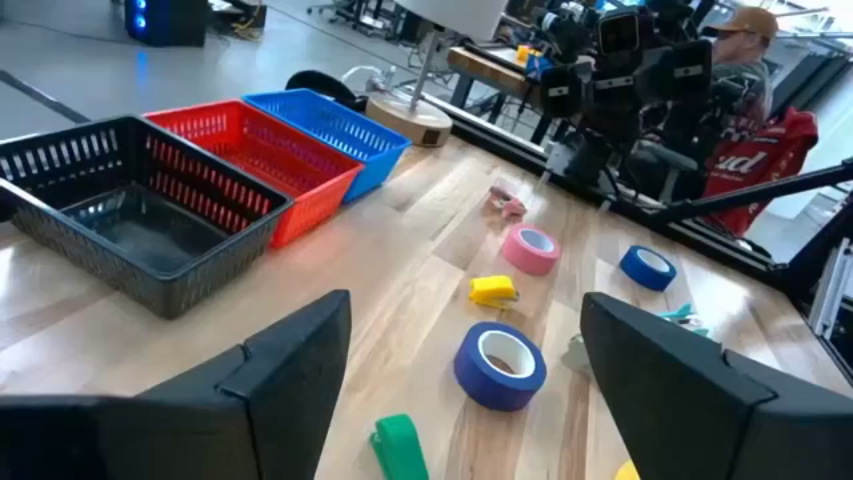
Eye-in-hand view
Which side of the basket seen at x=123, y=198 do I nudge, right or left, so it ends up farther from the middle of the image?
Right
If the camera turned toward the basket seen at x=123, y=198 and badly overshot, from which edge of the view would the basket seen at x=123, y=198 leave, left or right?
Right
A shout from the camera bounces off each object. Which of the pink tape roll seen at x=531, y=248 or the blue tape roll seen at x=499, y=388 sends its echo back quicker?
The blue tape roll
If a fog effect that thickens with distance were added to this image, which of the blue tape roll seen at x=499, y=388 or the pink tape roll seen at x=531, y=248 would look more washed out?
The pink tape roll
